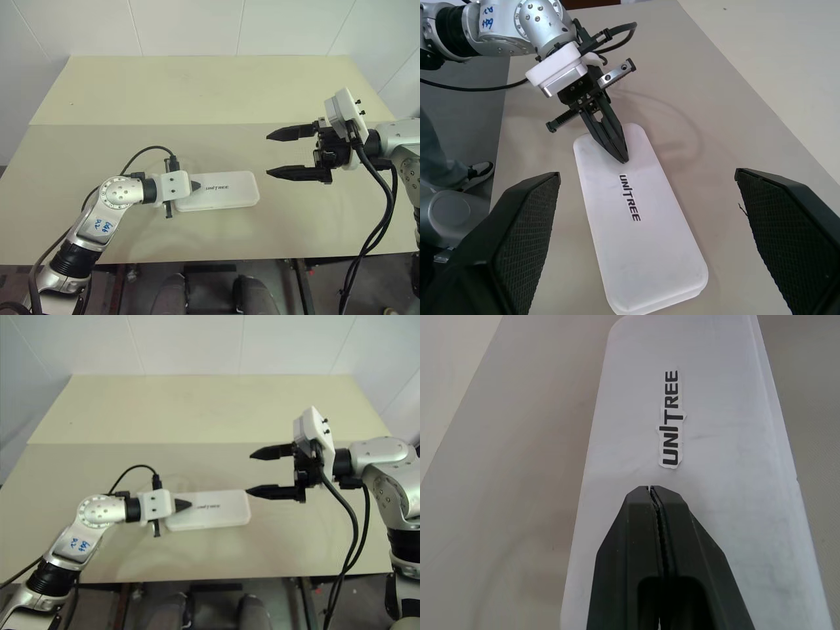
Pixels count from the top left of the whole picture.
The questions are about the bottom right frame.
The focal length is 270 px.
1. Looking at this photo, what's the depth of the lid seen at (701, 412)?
about 0.111 m
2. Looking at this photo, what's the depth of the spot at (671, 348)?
about 0.132 m
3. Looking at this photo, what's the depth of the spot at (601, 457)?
about 0.121 m
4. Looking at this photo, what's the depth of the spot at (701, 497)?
about 0.096 m
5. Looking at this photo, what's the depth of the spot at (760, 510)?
about 0.087 m
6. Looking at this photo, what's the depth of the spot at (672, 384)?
about 0.123 m
